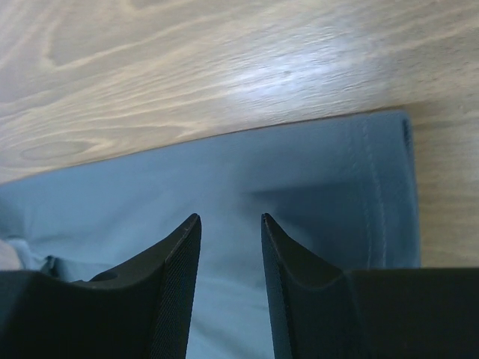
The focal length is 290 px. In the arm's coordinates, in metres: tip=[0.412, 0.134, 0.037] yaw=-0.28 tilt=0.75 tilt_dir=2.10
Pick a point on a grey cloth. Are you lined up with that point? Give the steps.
Grey cloth: at (333, 179)
Spot straight below the gripper: (251, 204)
Error right in the picture ≈ 0.044 m
Error up in the picture ≈ 0.024 m
Picture right, in the arm's axes = (cos(yaw), sin(yaw)) = (cos(-0.28), sin(-0.28)) = (0.961, -0.276)
Picture up, in the arm's axes = (-sin(yaw), cos(yaw)) = (0.276, 0.961)
Move = error right × picture right + error up × picture up = 0.044 × (0.961, -0.276) + 0.024 × (0.276, 0.961) = (0.049, 0.011) m
Target = tip + move = (0.412, 0.134) + (0.049, 0.011) = (0.461, 0.145) m
Length of the move = √(0.049² + 0.011²) = 0.050 m
Lined up (within 0.02 m)? 0.050 ≥ 0.02, so no
